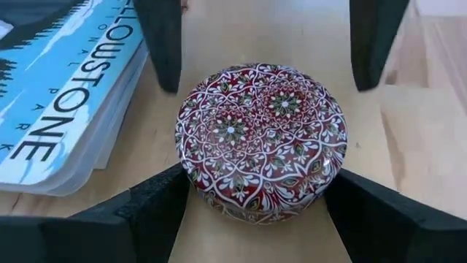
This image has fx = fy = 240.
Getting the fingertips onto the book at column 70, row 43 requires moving 10.2 cm to the left, 5.8 cm up and 4.2 cm forward.
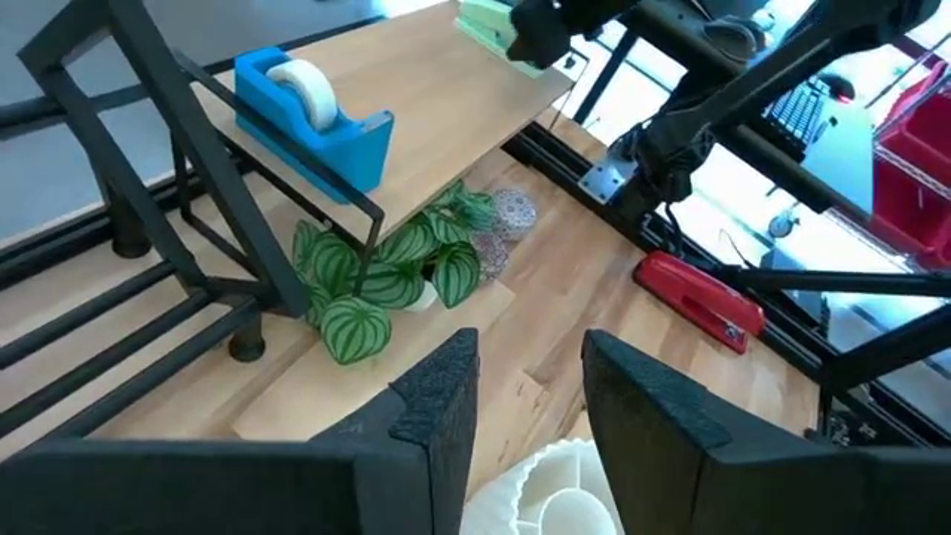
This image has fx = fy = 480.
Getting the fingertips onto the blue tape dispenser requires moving 14.4 cm to the left, 6.5 cm up and 25.1 cm forward.
